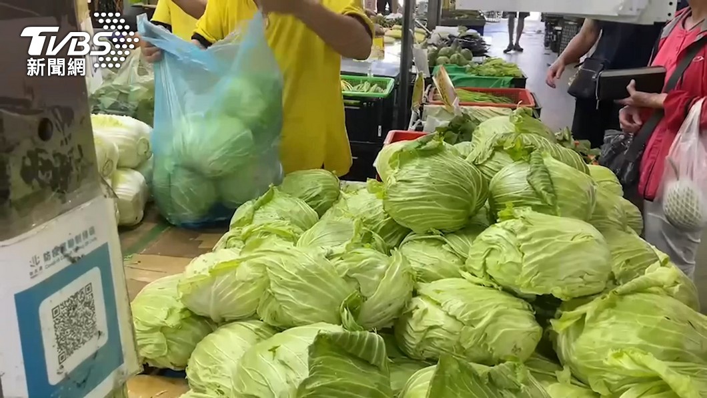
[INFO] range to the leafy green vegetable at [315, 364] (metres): 1.55
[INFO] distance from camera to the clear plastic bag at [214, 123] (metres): 2.38
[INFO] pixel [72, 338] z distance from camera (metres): 1.23
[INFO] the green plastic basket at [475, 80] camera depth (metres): 4.50
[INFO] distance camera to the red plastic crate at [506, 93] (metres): 3.84
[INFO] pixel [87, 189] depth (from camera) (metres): 1.24
